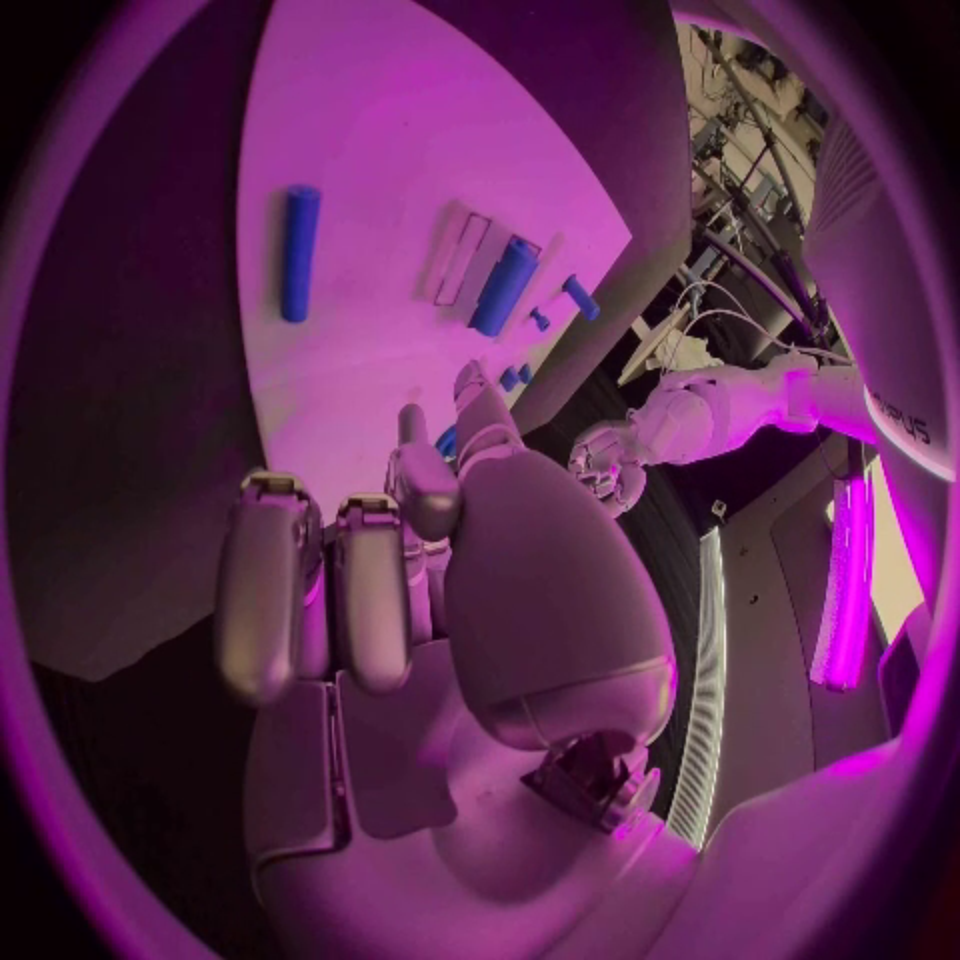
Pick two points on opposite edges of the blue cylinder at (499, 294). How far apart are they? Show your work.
Actual size ~ 6.1 cm
Edge pixels: (479, 331), (527, 246)
Size in pixels = sqrt((527 - 479)**2 + (331 - 246)**2) = 98 px
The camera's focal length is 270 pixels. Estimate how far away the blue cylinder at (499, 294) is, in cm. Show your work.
Distance from the camera = focal length * actual size / size in pixels = 270 * 6.1 / 98 = 16.8 cm
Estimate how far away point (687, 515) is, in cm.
218.5
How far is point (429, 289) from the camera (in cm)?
16.0
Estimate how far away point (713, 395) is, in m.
0.291
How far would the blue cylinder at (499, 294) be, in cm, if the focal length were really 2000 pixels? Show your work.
Distance from the camera = focal length * actual size / size in pixels = 2000 * 6.1 / 98 = 124.5 cm
